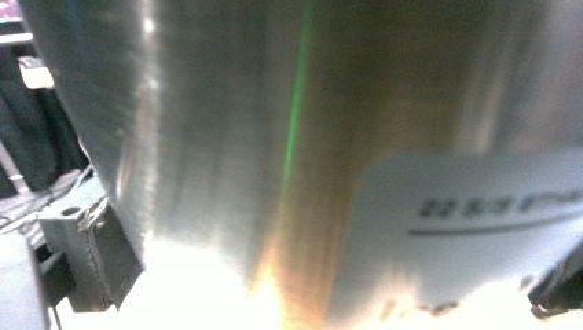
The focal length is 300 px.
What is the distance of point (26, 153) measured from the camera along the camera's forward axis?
1.653 m

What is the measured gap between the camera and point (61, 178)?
1867 mm

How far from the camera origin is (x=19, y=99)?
1.564 meters

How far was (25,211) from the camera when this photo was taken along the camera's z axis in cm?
161.8

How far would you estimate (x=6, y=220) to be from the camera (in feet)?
5.107

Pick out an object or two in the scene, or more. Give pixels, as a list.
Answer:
- white printed label [475, 220]

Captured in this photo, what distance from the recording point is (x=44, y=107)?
1672 mm

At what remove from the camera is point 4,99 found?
60.06 inches

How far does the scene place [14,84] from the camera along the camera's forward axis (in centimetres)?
153.3

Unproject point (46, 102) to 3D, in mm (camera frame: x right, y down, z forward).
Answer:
(-1382, -354, 1665)

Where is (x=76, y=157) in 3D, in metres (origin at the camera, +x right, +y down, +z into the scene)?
(-1.341, -0.049, 1.843)
